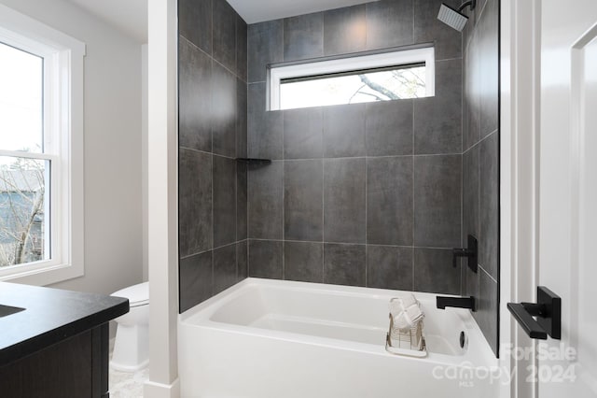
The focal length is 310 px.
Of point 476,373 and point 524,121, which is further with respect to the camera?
point 476,373

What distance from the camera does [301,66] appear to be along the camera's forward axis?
2.55 m

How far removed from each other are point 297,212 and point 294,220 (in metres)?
0.06

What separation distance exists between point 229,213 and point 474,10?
195 cm

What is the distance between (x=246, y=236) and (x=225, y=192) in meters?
0.50

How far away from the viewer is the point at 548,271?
794 mm

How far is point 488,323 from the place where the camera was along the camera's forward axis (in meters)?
1.39

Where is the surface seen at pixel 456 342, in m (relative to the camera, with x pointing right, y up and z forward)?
(0.92, -0.83, 1.82)

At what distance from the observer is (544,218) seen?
830mm

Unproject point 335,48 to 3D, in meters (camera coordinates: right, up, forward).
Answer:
(0.28, 1.15, 2.39)

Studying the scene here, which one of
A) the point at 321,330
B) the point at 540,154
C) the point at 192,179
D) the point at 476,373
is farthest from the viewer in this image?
the point at 321,330

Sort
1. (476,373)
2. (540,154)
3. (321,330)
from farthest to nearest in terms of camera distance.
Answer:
1. (321,330)
2. (476,373)
3. (540,154)

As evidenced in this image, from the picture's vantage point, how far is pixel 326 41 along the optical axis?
2.41 m

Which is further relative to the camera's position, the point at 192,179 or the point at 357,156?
the point at 357,156

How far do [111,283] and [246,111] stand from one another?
1.89m

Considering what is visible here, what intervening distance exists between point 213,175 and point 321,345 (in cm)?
126

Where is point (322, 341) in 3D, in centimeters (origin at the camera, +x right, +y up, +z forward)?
(12, -71, 156)

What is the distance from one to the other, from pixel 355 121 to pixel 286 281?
1361 mm

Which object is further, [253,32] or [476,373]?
[253,32]

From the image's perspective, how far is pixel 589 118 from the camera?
600 mm

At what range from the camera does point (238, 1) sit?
2295mm

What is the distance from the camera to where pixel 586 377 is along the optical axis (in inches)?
24.1

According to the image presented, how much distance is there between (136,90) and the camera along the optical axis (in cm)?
293
